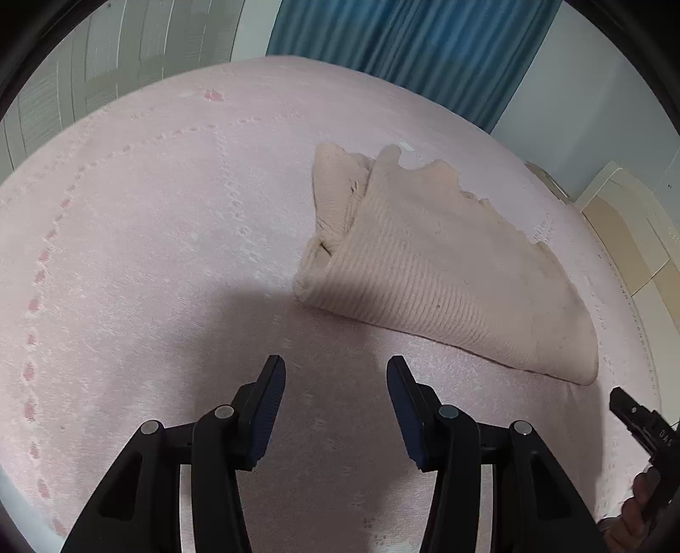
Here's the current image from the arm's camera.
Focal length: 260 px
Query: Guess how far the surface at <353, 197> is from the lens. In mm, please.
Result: I'd estimate 201 mm.
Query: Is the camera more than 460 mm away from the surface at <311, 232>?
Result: no
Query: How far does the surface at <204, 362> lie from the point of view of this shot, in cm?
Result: Maybe 12.5 cm.
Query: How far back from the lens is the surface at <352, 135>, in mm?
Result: 355 mm, roughly.
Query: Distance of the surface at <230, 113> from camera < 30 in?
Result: yes
